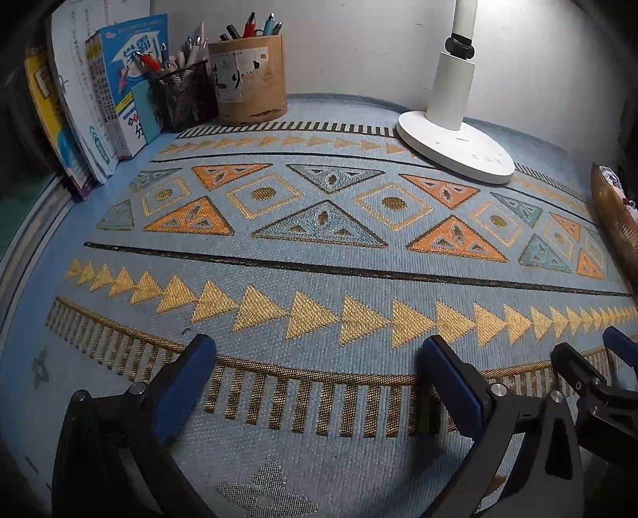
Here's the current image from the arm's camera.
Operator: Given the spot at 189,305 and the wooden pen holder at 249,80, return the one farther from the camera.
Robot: the wooden pen holder at 249,80
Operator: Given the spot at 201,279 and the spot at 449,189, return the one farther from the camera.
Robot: the spot at 449,189
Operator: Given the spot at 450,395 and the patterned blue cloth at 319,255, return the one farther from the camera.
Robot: the patterned blue cloth at 319,255
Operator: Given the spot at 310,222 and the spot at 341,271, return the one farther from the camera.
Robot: the spot at 310,222
